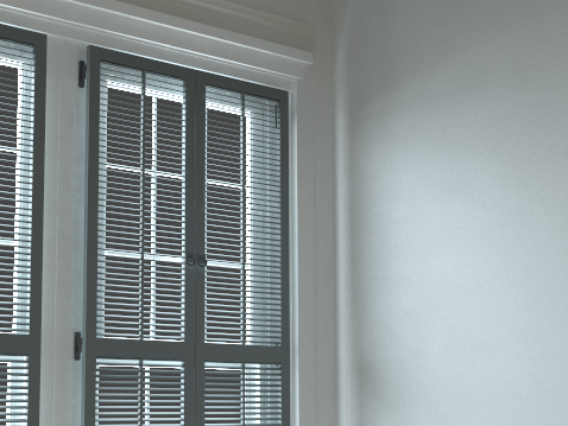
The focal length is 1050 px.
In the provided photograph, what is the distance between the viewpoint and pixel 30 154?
10.7 ft

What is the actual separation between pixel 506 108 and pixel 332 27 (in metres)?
0.96

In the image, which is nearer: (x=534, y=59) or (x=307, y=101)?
(x=534, y=59)

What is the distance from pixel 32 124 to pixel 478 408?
5.60ft

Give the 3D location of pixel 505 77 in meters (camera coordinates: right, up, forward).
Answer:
(0.72, 0.44, 3.56)

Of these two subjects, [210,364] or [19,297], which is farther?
[210,364]

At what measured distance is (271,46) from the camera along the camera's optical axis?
13.1ft

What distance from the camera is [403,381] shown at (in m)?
3.73

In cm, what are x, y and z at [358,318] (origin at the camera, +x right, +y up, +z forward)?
(27, -39, 394)

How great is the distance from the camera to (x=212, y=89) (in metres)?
3.87

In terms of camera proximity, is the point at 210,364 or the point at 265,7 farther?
the point at 265,7

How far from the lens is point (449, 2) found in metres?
3.79

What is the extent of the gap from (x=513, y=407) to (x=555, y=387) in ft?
0.55

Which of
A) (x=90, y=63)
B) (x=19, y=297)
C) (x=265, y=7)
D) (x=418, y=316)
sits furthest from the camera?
(x=265, y=7)

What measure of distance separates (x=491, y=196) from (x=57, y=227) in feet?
4.66

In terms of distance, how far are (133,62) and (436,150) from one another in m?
1.09

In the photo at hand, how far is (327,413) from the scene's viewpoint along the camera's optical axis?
12.9ft

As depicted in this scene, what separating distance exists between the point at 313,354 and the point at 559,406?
1006 millimetres

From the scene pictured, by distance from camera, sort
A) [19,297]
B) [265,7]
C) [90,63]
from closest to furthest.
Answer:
[19,297] → [90,63] → [265,7]

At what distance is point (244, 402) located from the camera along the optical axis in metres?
3.67

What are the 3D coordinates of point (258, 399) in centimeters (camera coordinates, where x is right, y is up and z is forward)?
(-9, -68, 381)

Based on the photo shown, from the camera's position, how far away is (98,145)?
342 cm

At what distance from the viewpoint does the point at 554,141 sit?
3.39 m
